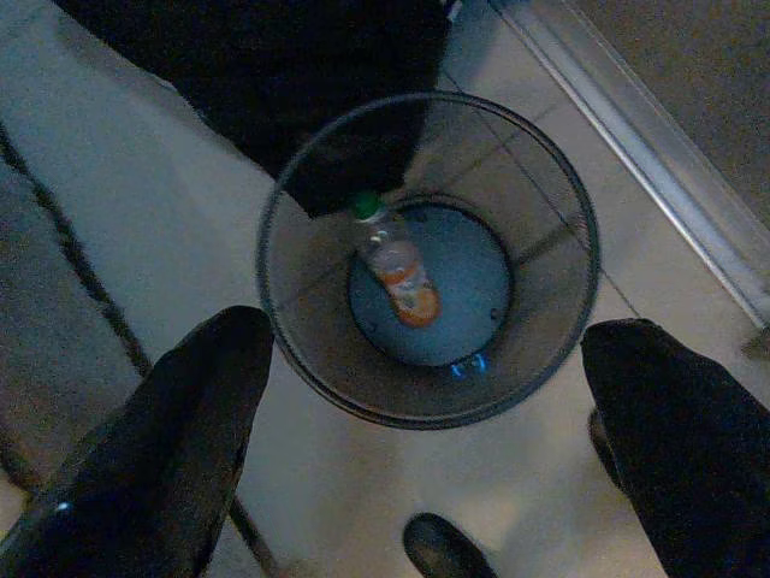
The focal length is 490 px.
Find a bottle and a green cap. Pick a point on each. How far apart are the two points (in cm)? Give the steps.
Bottle: pixel (389, 252), depth: about 51.7 cm
Green cap: pixel (367, 204), depth: about 47.8 cm
Gap in the image plane: about 4.9 cm
Depth gap = 51.7 - 47.8 = 3.9 cm
Total distance = sqrt(gap in the image plane^2 + depth gap^2) = sqrt(4.9^2 + 3.9^2) = 6.3 cm
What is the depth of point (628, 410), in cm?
8.2
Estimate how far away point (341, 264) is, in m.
0.607
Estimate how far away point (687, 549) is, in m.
0.067
